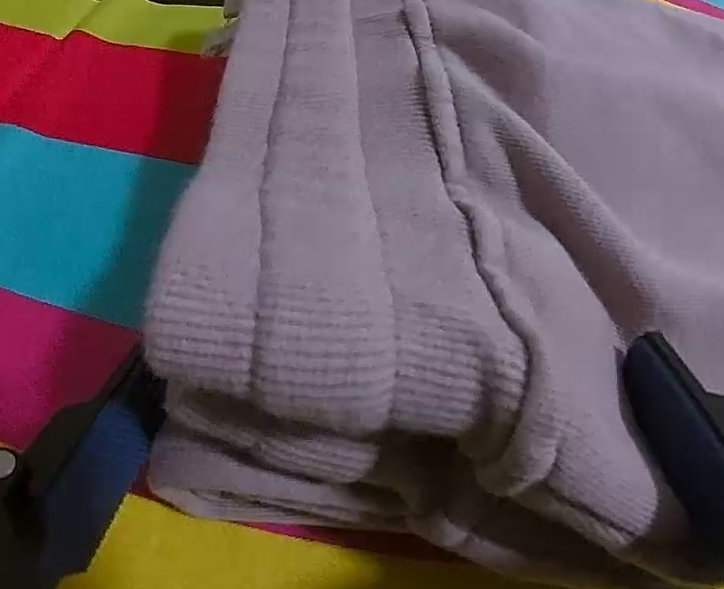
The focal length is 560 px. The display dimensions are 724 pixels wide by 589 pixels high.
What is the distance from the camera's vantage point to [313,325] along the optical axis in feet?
0.26

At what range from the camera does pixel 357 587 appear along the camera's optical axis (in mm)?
114

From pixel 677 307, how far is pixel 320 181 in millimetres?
79

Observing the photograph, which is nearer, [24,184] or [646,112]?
[646,112]

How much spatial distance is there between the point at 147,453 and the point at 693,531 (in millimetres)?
98

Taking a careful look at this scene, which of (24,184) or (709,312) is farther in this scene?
(24,184)

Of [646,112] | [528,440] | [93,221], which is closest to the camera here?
[528,440]

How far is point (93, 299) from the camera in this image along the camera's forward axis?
0.15m

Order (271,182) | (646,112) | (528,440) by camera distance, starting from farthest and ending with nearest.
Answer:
(646,112), (271,182), (528,440)

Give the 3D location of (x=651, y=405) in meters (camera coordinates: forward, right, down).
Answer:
(0.089, 0.050, 0.022)

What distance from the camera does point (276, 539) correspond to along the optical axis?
0.12m

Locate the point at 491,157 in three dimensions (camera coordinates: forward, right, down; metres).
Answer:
(0.118, 0.028, -0.030)

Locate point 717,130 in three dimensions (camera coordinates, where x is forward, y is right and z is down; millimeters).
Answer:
(141, 109, -46)

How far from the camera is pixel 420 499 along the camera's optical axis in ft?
0.32

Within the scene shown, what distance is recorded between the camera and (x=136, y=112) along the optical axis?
19.4cm

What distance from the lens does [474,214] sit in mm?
103

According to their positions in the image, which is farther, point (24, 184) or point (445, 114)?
point (24, 184)

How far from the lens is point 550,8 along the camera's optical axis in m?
0.16

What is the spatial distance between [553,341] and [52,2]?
0.953 feet

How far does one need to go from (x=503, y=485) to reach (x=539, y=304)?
3.1 centimetres

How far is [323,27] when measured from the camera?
0.14 metres

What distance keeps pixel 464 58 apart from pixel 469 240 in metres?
0.07

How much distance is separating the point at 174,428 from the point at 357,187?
0.06 meters
